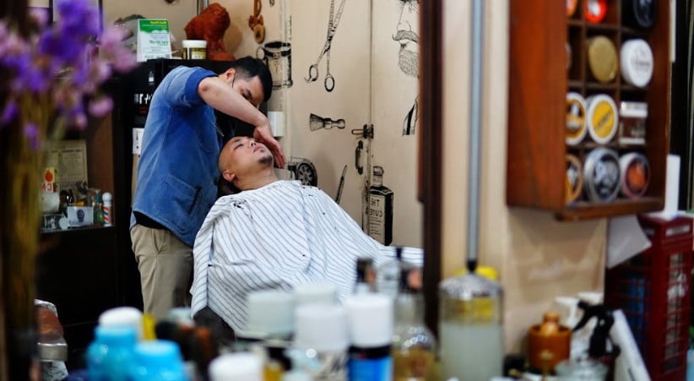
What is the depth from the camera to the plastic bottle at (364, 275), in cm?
138.3
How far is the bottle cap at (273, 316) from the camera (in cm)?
127.6
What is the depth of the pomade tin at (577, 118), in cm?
143.5
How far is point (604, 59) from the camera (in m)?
1.494
